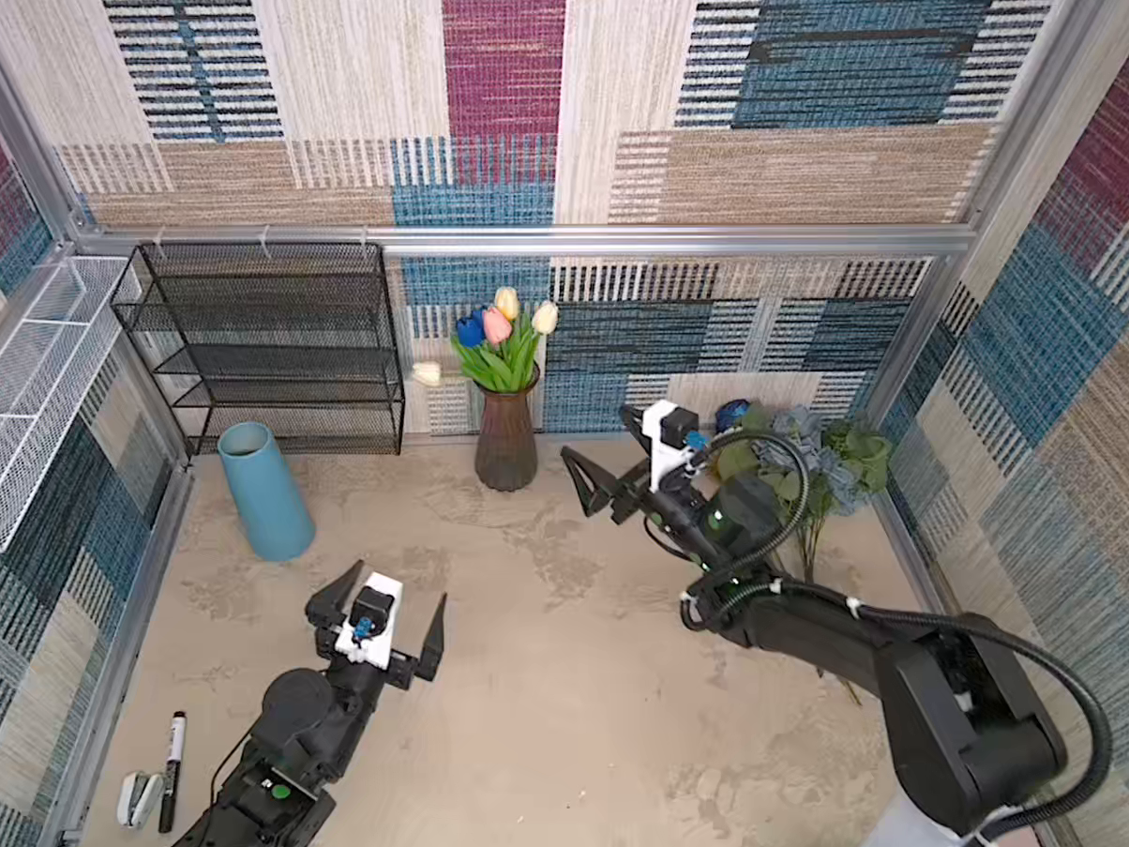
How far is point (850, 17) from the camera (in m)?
0.794
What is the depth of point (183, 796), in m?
0.858
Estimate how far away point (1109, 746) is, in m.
0.439
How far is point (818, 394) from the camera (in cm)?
124.2
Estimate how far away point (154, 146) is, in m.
0.875
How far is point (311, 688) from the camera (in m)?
0.584
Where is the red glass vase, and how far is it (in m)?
(505, 460), 1.138 m
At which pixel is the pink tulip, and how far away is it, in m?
(499, 368), 0.994 m
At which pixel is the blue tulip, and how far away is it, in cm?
(469, 338), 95.9 cm
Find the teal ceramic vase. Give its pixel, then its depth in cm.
(278, 523), 105.0 cm
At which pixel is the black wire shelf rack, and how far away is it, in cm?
(297, 342), 112.1 cm
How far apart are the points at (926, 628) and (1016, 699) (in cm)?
6.9
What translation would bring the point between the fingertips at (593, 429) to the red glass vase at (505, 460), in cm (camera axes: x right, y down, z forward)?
-9.5, 1.4, 32.4
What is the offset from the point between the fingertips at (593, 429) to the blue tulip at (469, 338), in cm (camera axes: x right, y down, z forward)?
-14.7, -13.9, 14.5
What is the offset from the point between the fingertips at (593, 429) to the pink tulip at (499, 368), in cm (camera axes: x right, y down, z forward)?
-10.7, -10.5, 18.0
